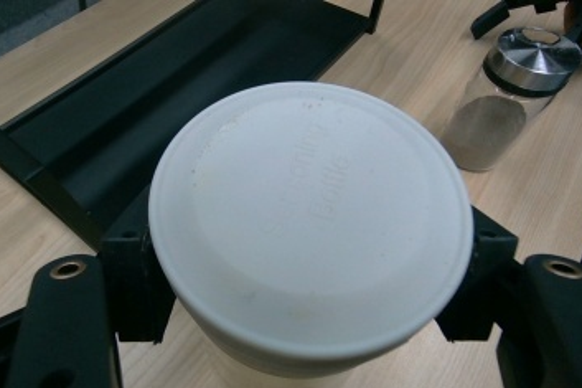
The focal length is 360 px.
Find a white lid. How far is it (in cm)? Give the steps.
Pixel: (310, 223)
Edges: (175, 290), (448, 154)
Apparent span = √((448 − 175)² + (290 − 154)²) = 305 px
Physical span ≈ 6.9 cm
Depth = focal length × physical span ÷ apparent span = 360 × 6.9 ÷ 305 = 8.1 cm
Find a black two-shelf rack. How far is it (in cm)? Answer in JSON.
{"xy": [137, 116], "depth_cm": 36.3}
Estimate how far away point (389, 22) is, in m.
0.474
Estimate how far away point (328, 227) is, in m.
0.075
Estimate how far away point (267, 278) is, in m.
0.069
